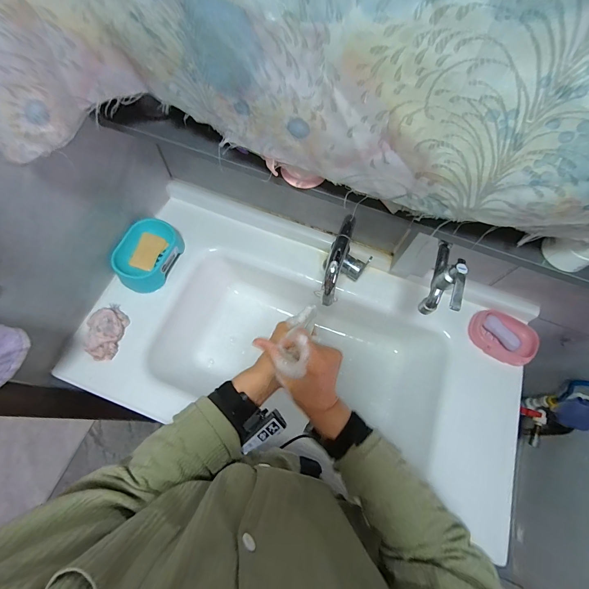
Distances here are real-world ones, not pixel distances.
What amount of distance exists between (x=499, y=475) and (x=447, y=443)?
0.098 metres

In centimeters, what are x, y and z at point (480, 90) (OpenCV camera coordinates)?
(15.2, -16.6, 25.6)

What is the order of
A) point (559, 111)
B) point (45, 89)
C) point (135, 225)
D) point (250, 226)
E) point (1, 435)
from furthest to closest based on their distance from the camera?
point (1, 435), point (250, 226), point (135, 225), point (45, 89), point (559, 111)

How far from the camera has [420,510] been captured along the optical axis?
35.6cm

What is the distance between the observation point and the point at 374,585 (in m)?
0.311

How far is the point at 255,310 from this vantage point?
835mm

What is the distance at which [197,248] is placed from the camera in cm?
78.0

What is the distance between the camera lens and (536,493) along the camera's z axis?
1144 millimetres

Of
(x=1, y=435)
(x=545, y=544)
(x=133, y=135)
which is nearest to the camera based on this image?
(x=133, y=135)

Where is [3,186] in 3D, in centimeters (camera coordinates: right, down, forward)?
(-39.2, -14.6, 42.2)

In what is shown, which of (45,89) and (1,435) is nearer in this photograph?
(45,89)

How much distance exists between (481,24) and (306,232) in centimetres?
55.4

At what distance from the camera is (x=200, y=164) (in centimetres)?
71.8

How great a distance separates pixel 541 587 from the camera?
3.388 ft

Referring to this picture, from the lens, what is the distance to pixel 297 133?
34.6cm

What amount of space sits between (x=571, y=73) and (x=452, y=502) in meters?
0.643

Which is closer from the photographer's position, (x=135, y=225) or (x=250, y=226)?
(x=135, y=225)

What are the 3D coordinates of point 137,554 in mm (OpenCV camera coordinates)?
(-125, 207, 250)

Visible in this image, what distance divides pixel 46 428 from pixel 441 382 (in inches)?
58.23

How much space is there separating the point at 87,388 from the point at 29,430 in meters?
0.903

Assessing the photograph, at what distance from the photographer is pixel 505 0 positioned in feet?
0.683

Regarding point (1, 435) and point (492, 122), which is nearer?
point (492, 122)

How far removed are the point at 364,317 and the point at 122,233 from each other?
593 millimetres
